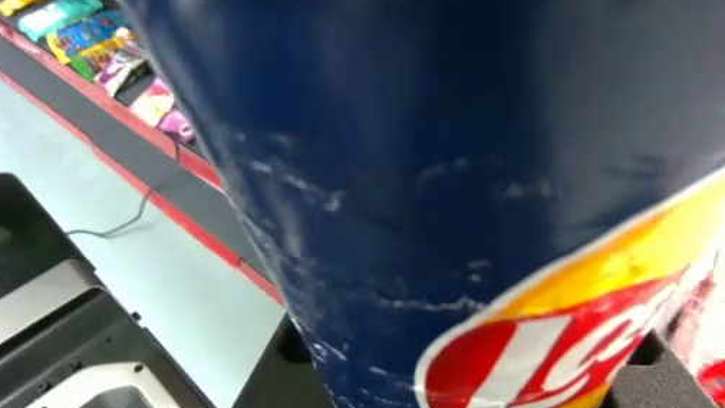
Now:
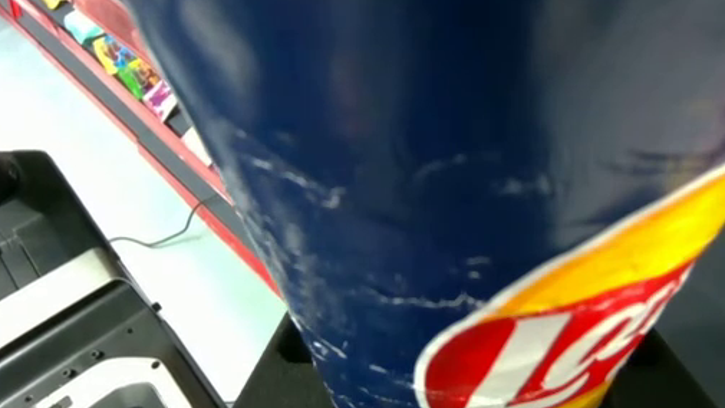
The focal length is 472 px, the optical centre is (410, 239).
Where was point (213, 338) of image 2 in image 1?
[165, 309]
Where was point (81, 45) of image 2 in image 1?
[34, 42]
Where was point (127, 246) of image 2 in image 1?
[82, 239]
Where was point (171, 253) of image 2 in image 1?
[127, 242]
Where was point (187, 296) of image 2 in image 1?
[140, 275]
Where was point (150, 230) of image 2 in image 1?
[102, 220]
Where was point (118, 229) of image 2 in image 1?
[72, 223]
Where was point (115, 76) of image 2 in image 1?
[68, 65]
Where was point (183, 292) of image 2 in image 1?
[136, 272]
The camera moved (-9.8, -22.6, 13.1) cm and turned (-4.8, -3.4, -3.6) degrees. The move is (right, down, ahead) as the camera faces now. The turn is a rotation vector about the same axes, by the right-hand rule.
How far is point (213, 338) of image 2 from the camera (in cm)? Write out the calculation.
Same point in image 1: (165, 309)
Lens distortion: small
Without the rotation = (165, 309) rotated by (4.8, 3.4, 3.6) degrees = (199, 254)
Parallax in y = 254 - 338 = -84 px
Pixels from centre = 254 - 239 = 15 px
Depth = (focal length * move down - pixels from centre * move ahead) / parallax = (472 * (-22.6) - 15 * 13.1) / (-84) = (-10667.2 - 196.5) / (-84) = -10863.7 / (-84) = 129.3 cm
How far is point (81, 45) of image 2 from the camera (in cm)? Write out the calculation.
Same point in image 1: (34, 42)
Lens distortion: small
Without the rotation = (34, 42) rotated by (4.8, 3.4, 3.6) degrees = (78, -19)
Parallax in y = -19 - 45 = -64 px
Pixels from centre = -19 - 239 = -258 px
Depth = (focal length * move down - pixels from centre * move ahead) / parallax = (472 * (-22.6) - (-258) * 13.1) / (-64) = (-10667.2 - (-3379.8)) / (-64) = -7287.4 / (-64) = 113.9 cm
